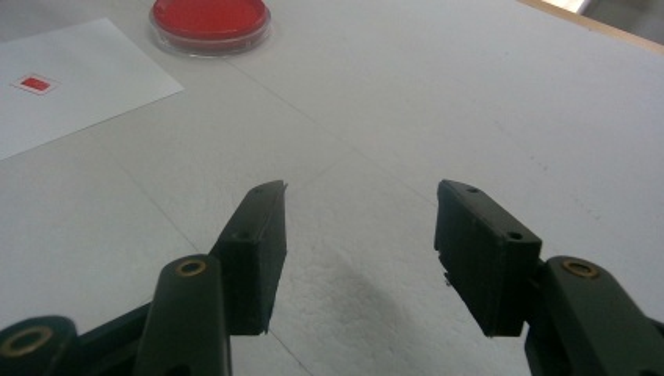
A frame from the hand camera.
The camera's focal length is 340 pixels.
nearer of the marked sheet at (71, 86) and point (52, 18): The marked sheet at (71, 86)
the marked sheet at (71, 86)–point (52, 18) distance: 9 centimeters
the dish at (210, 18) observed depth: 23 centimeters
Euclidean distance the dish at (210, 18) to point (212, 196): 15 centimeters
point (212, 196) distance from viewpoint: 15 centimeters
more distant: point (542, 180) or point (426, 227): Point (542, 180)
